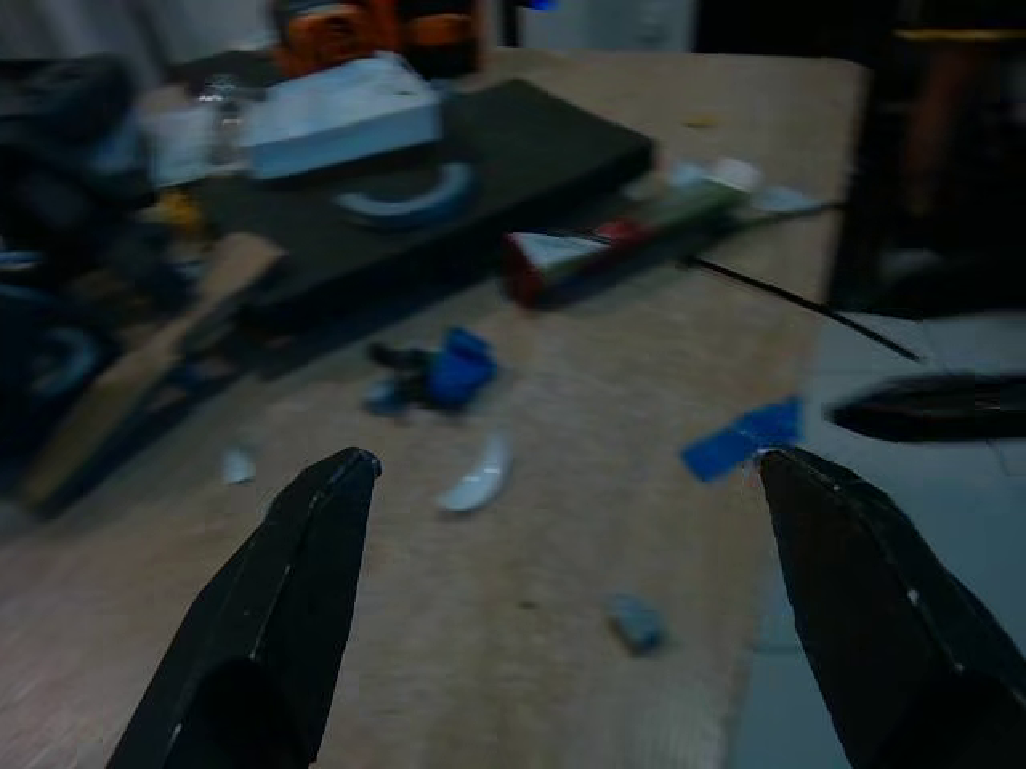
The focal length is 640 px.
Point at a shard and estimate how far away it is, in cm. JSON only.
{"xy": [475, 476], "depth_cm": 25.0}
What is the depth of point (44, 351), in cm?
30.2
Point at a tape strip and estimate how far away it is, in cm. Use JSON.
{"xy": [739, 441], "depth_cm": 25.4}
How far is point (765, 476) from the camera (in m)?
0.10
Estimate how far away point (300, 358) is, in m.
0.31
